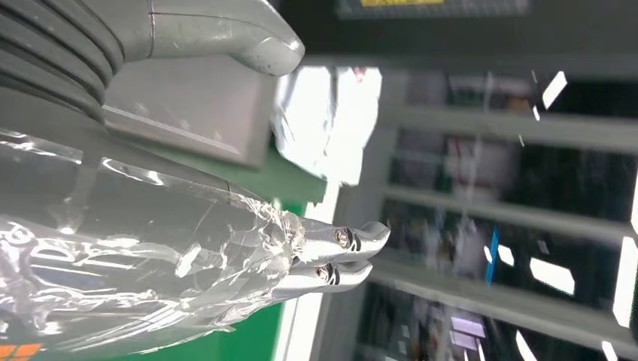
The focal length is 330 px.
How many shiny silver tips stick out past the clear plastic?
Two shiny silver tips stick out past it.
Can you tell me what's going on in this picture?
A grey robotic gripper is seen up close beside crinkled clear plastic, with a green surface, a bright white item and dark window-like panels behind it.
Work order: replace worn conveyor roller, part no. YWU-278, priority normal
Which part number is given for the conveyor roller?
The part number is YWU-278.
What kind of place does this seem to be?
It looks like an indoor space with large dark, reflective panels set in grey frames.
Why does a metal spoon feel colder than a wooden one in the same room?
Metal conducts heat away from your hand faster than wood does.
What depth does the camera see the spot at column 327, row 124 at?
21.6 in
